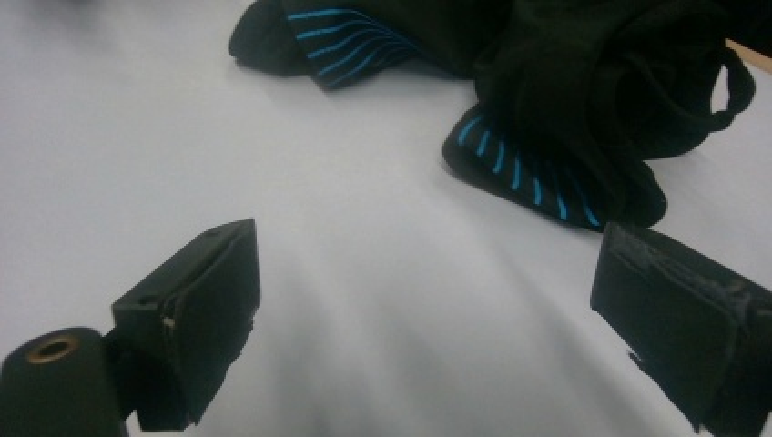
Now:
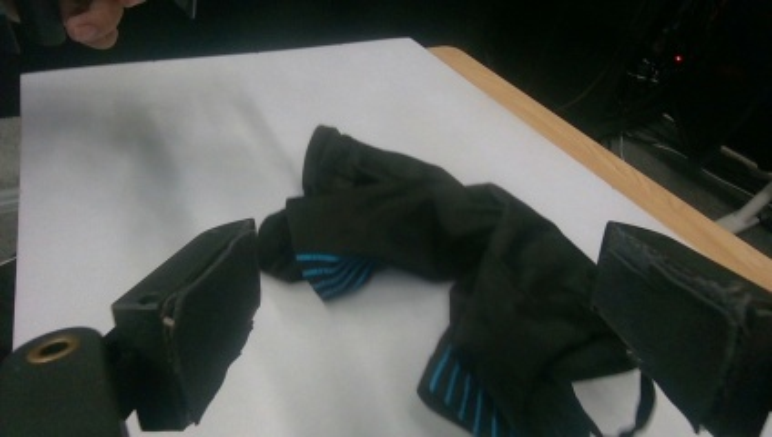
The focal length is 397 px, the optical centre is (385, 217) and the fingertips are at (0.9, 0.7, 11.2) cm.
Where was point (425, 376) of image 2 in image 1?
[450, 136]
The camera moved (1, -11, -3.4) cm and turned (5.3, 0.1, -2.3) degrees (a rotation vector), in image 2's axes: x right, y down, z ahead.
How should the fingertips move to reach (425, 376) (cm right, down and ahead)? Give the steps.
In image 1: (450, 136)
Lens distortion: small
With the camera's turn undone = (450, 136) rotated by (-5.3, -0.1, 2.3) degrees = (451, 176)
Disparity in y = 176 - 376 = -200 px
Pixels from centre = 176 - 217 = -41 px
Depth = (focal length * move down - pixels from centre * move ahead) / disparity = (397 * (-11) - (-41) * (-3.4)) / (-200) = (-4367 - 139.4) / (-200) = -4506.4 / (-200) = 22.5 cm
Right of the camera = (x - centre x) * depth / focal length = (425 - 385) * 22.5 / 397 = 2.3 cm
Down from the camera = (y - centre y) * depth / focal length = (376 - 217) * 22.5 / 397 = 9.0 cm
Offset = (right, down, depth) - fingertips = (2.3, 9.0, 22.5) - (0.9, 0.7, 11.2) = (1.4, 8.3, 11.3) cm
Would the fingertips close on that exact spot? no
